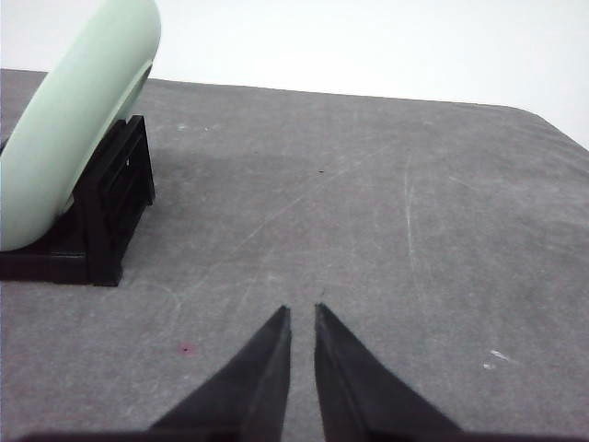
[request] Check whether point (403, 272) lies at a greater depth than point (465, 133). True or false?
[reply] False
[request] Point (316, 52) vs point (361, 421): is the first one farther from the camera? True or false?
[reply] True
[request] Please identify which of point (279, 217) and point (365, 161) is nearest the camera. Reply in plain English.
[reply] Between point (279, 217) and point (365, 161), the lens is nearest to point (279, 217).
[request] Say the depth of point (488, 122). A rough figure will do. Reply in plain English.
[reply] Relative to the camera, point (488, 122) sits at a depth of 641 mm.
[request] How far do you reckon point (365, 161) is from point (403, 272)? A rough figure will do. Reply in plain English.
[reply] The vector from point (365, 161) to point (403, 272) has a length of 195 mm.
